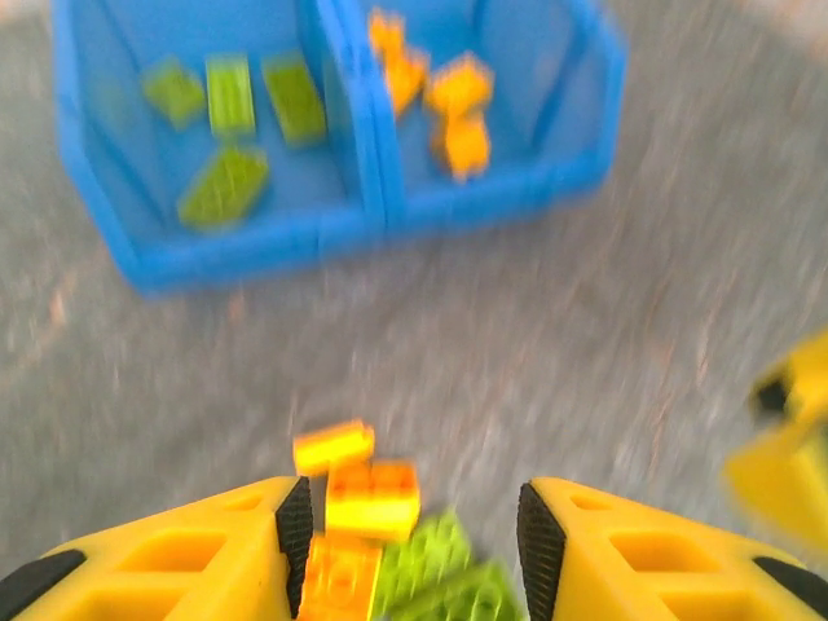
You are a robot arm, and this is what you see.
If columns are counted from the image's left edge, is the lime green brick seen at (x=174, y=89)'s column number minus the orange lego seen at (x=346, y=443)'s positive or negative?

negative

If you crop this photo from the top edge downward, is the orange lego seen at (x=346, y=443) the last of the two to be cut away, compared with the lime green brick seen at (x=174, y=89)?

yes

If the camera were level and pointing due north, would the lime green lego seen at (x=223, y=194) be toward the west or east?

west

If the camera were centred on the orange lego seen at (x=346, y=443) and should pan to centre the lime green brick seen at (x=174, y=89), which pan direction would be an error, left or right?

right

If objects in the photo were listed from top to bottom, which of the lime green brick seen at (x=174, y=89) or the lime green lego seen at (x=223, y=194) would come earlier?

the lime green brick

